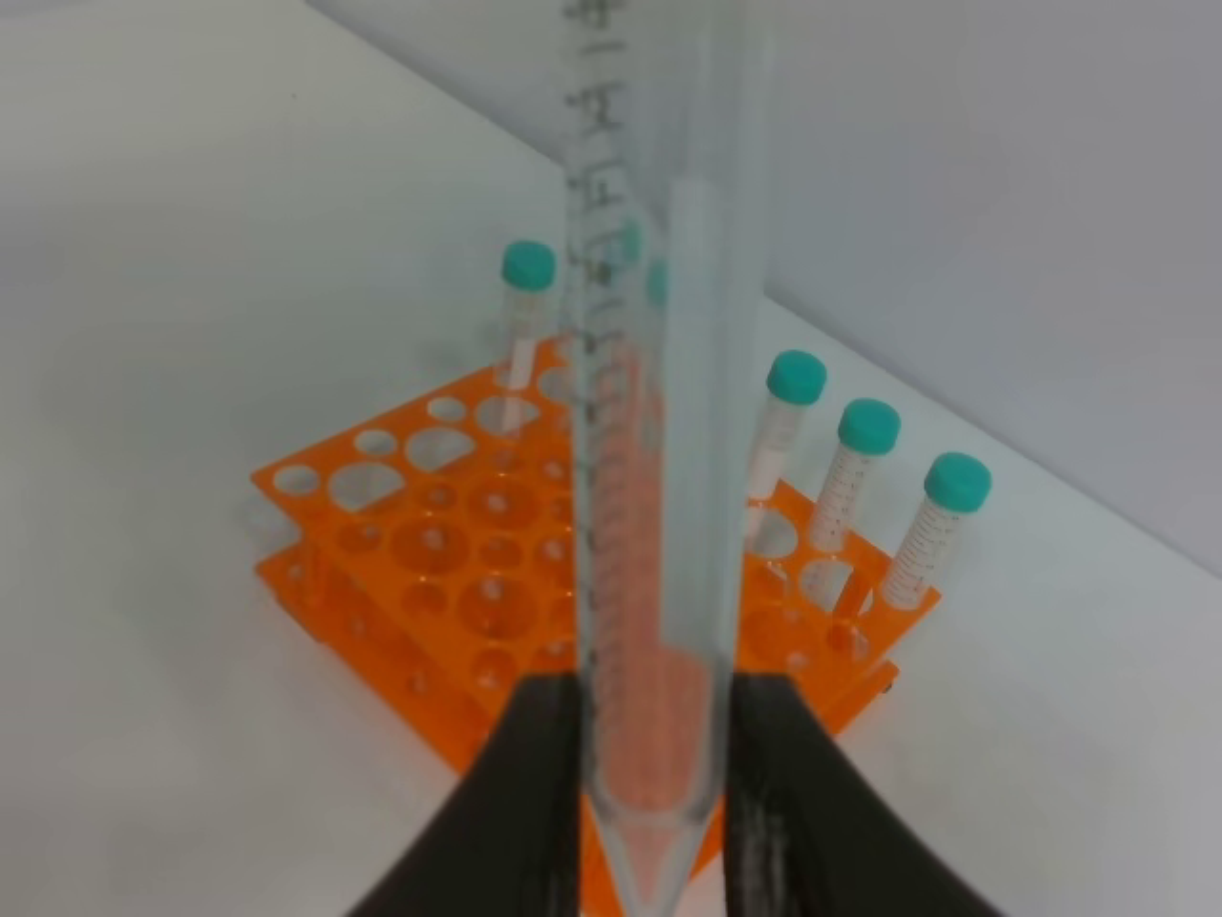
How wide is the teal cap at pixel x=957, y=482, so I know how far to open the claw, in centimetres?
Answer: 2.0
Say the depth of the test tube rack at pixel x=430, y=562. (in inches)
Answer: 16.3
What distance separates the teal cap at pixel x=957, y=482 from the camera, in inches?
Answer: 15.9
